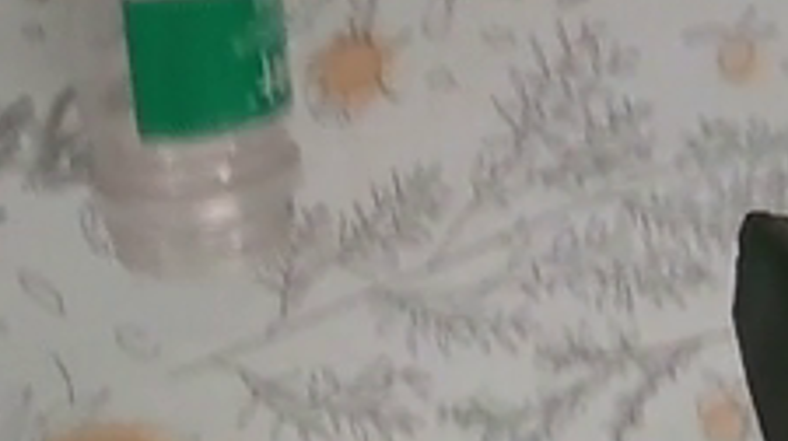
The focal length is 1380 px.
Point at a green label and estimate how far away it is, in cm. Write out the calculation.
Location: (204, 50)
Opposite edges: (132, 69), (284, 48)
Size in the image = √((284 - 132)² + (69 - 48)²) = 153 px
Physical size ≈ 2.8 cm
Depth = focal length · physical size / size in the image = 1380 · 2.8 / 153 = 25.3 cm
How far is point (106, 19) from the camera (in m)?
0.25
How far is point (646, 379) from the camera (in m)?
0.33
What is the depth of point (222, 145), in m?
0.25
